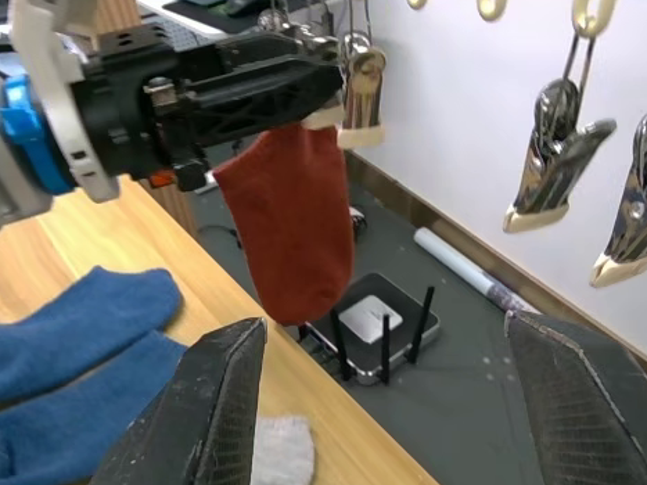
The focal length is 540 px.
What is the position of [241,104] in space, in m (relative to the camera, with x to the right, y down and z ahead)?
(-0.034, -0.058, 0.234)

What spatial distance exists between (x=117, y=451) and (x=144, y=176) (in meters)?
0.20

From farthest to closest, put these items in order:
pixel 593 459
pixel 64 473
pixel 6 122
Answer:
pixel 64 473 → pixel 6 122 → pixel 593 459

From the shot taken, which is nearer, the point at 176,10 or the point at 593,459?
the point at 593,459

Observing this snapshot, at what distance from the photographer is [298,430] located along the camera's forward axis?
13.16 inches

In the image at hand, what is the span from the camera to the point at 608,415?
0.214 feet

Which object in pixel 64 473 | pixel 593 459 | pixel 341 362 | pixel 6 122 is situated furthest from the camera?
pixel 341 362

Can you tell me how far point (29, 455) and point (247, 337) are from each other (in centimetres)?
31.4

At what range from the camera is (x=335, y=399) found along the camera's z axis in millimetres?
356

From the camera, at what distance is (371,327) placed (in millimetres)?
1122

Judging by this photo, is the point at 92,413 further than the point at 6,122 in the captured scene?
Yes

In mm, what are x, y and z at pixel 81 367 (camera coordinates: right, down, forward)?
(-175, 91, 390)

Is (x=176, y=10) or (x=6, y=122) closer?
(x=6, y=122)

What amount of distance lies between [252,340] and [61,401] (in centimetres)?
32.4

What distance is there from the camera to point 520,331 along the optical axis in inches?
3.99

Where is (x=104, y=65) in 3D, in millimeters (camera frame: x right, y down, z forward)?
(-88, -71, 224)

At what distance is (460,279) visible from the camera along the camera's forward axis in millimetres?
1272

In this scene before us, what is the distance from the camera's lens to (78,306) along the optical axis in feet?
1.41

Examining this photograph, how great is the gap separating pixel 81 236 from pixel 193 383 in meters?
0.51

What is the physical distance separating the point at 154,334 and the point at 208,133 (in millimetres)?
219

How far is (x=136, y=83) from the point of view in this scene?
0.744ft

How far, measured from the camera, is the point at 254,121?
24.1 cm

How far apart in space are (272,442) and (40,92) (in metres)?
0.23
